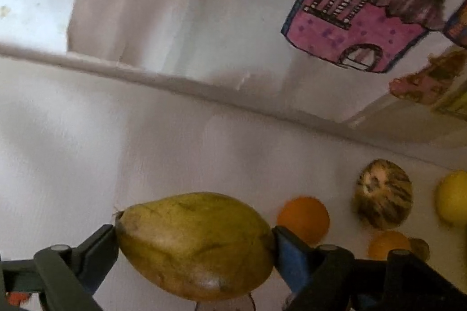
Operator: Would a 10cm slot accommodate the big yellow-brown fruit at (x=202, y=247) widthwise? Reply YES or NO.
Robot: YES
